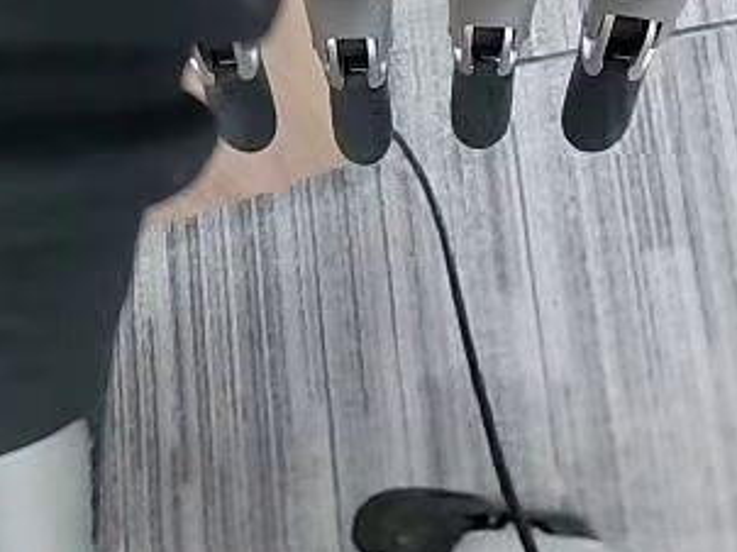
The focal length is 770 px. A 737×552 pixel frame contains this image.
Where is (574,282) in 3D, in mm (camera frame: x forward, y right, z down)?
(627, 164, 5)

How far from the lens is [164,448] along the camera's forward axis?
2.124ft

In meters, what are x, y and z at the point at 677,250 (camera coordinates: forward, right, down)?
(0.620, 0.241, -0.020)

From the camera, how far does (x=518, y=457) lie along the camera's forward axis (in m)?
0.60

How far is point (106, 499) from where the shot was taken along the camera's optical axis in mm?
645

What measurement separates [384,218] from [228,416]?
0.704ft

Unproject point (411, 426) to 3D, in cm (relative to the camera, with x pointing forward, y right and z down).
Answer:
(62.0, 3.4, 12.1)

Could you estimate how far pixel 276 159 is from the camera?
1.926 feet

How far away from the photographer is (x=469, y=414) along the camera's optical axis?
615 mm

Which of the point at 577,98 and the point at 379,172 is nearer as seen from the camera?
the point at 577,98

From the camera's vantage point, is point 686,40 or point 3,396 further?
point 686,40

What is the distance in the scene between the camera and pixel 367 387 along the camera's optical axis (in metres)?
0.63

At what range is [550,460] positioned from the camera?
60.0 cm

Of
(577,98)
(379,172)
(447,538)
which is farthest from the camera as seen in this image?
(379,172)

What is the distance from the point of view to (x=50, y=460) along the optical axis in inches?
2.95

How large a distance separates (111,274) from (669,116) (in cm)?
64.6

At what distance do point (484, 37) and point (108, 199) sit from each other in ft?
0.42

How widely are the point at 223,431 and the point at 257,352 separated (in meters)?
0.07

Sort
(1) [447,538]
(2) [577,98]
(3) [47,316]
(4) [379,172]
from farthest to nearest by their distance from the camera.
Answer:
(4) [379,172] > (1) [447,538] > (2) [577,98] > (3) [47,316]

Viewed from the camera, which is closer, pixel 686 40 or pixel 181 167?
pixel 181 167

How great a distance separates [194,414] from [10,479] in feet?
1.96

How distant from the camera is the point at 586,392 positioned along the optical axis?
1.990ft

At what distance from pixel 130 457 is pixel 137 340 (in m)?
0.10
